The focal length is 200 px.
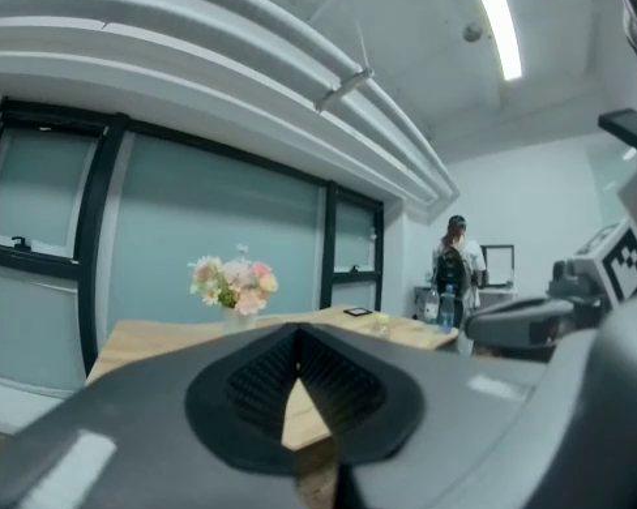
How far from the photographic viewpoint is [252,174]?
1.34 m

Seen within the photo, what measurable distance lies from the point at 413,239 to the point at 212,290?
100.41 inches

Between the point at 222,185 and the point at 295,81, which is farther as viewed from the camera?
the point at 222,185

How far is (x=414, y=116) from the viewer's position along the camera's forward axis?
8.198ft

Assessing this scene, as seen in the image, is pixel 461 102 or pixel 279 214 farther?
pixel 461 102

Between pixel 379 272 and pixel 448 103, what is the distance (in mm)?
2684

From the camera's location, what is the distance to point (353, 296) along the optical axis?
2143mm

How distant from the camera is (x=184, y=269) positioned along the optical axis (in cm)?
105.4

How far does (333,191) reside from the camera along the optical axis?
1777mm

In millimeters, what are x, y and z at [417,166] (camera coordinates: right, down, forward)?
(1031, -874, 1814)

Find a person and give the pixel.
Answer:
(452,266)

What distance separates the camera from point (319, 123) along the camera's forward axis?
1.22 meters

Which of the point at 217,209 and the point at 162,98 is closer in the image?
the point at 162,98

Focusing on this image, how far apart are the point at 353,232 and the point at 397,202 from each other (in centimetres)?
71.6

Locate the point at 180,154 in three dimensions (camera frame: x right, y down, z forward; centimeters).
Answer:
(-87.9, -63.1, 97.7)

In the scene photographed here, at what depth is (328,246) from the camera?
1756 mm

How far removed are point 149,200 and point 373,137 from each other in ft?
5.35

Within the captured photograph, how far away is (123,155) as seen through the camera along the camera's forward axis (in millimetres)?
730

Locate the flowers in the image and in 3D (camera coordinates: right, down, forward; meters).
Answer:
(233, 281), at (-0.161, 0.054, 0.353)
